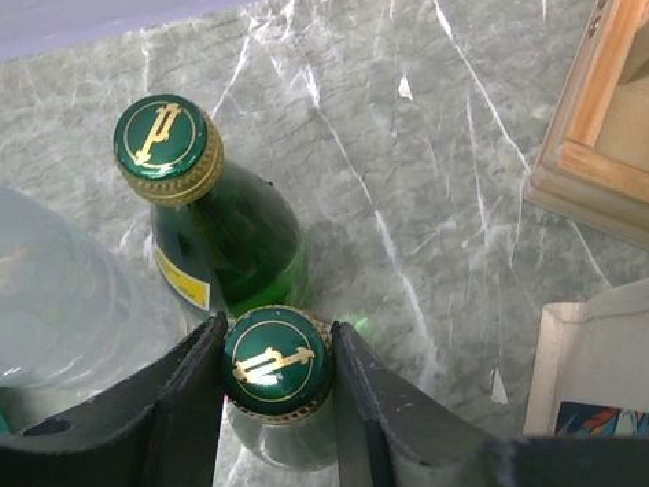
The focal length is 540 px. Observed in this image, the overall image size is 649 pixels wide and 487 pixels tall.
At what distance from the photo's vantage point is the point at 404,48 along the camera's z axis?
0.363 metres

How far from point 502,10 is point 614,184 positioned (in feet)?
0.520

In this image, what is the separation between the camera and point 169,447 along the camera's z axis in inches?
3.30

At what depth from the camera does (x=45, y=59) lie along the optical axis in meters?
0.362

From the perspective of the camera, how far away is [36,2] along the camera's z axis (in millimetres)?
336

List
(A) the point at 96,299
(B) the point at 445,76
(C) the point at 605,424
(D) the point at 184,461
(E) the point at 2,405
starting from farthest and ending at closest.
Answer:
(B) the point at 445,76, (E) the point at 2,405, (C) the point at 605,424, (A) the point at 96,299, (D) the point at 184,461

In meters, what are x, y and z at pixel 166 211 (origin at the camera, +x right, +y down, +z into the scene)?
(-0.050, -0.010, 0.169)

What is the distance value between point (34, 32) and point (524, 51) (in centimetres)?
32.6

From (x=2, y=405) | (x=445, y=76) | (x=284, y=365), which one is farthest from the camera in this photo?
(x=445, y=76)

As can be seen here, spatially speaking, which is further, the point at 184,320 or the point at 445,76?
the point at 445,76

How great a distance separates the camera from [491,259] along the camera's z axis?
1.060 ft

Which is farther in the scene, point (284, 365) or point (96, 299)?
point (96, 299)

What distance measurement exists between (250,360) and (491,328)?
21.6 centimetres

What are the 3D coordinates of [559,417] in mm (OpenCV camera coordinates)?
(116, 86, 265)

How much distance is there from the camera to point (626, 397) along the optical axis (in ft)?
0.686

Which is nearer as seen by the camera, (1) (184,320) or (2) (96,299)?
(2) (96,299)

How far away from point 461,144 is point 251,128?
5.25 inches

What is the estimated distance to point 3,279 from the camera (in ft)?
0.490

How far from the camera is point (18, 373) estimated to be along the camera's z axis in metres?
0.169

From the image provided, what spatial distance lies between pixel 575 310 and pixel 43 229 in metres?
0.266

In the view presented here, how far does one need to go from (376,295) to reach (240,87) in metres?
0.163

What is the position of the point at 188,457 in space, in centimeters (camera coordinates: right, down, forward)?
(-2.6, 4.1, 9.9)

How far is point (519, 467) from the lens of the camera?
0.033 metres
